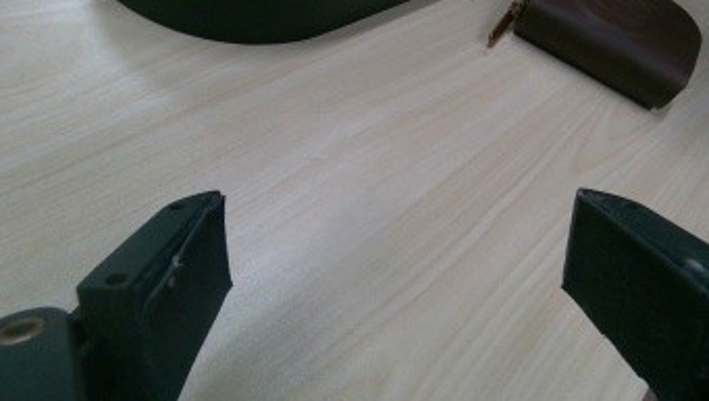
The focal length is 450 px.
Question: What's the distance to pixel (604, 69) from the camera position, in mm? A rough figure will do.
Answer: 254 mm

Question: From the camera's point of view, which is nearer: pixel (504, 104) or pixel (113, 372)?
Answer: Pixel (113, 372)

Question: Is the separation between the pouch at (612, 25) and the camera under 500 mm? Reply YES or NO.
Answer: YES

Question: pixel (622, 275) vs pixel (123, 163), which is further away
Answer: Pixel (123, 163)

